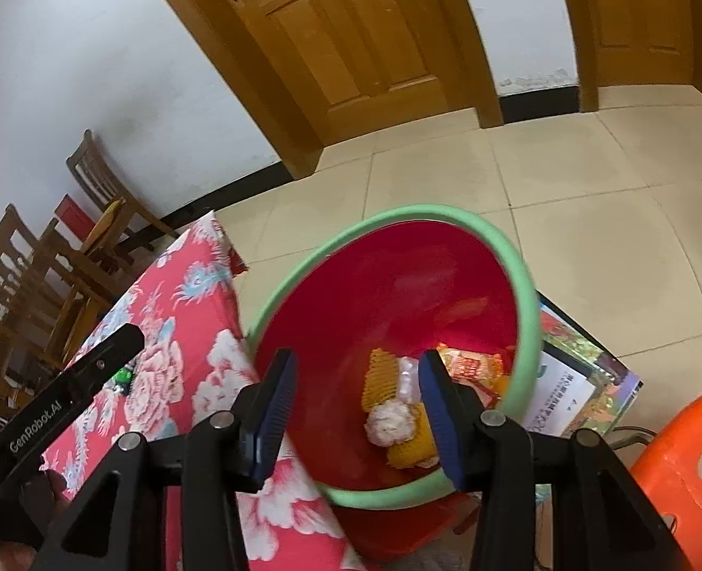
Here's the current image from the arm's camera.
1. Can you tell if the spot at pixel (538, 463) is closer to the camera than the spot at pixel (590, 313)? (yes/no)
yes
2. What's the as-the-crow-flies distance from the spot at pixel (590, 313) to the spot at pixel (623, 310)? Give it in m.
0.093
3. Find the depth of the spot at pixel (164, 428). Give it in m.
0.237
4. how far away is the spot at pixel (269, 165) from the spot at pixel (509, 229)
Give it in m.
1.135
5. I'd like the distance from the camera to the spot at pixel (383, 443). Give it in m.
0.361
